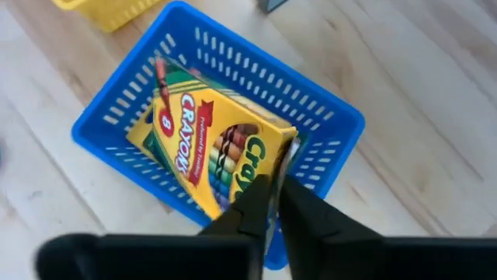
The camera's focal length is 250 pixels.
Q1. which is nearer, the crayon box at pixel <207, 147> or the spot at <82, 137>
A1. the crayon box at pixel <207, 147>

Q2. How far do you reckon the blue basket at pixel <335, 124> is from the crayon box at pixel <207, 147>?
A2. 9.9 cm

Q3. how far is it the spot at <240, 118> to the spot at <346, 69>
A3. 16.5 cm

